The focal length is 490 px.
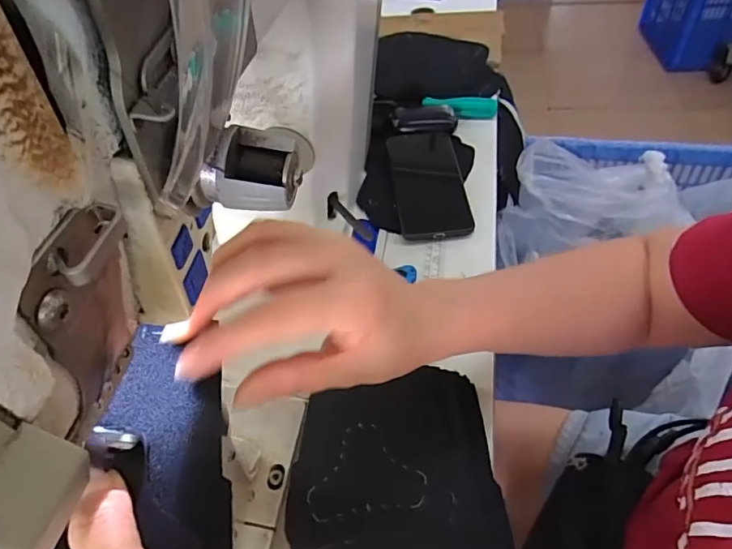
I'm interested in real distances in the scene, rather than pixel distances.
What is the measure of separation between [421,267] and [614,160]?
0.621 metres

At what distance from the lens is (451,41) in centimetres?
79.8

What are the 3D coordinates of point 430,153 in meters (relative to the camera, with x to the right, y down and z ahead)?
(0.084, -0.156, 0.634)

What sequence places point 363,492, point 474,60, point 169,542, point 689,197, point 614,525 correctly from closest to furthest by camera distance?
point 169,542 → point 363,492 → point 614,525 → point 474,60 → point 689,197

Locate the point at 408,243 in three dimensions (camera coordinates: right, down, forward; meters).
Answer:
(0.046, -0.033, 0.529)

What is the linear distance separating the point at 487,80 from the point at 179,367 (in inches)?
25.79

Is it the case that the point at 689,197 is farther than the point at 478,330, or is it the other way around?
the point at 689,197

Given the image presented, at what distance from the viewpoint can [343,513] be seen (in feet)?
1.089

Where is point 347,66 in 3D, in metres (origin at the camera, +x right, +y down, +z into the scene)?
(-0.014, -0.156, 0.371)

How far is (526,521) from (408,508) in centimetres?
25.5

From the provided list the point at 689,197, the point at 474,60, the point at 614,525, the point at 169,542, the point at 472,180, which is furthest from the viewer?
the point at 689,197

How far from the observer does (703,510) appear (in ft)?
0.817

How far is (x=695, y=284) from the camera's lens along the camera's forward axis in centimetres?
33.6

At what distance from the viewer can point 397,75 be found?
0.714m

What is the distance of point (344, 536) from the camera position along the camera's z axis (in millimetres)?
324

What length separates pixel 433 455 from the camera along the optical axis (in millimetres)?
350

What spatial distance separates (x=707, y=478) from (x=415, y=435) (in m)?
0.178

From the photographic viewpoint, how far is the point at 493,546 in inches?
12.44

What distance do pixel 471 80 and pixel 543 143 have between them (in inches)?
5.77

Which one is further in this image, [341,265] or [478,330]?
[478,330]

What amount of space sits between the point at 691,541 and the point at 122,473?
27.4 centimetres

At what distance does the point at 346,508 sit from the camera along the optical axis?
0.334 m

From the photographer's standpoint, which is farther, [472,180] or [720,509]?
[472,180]
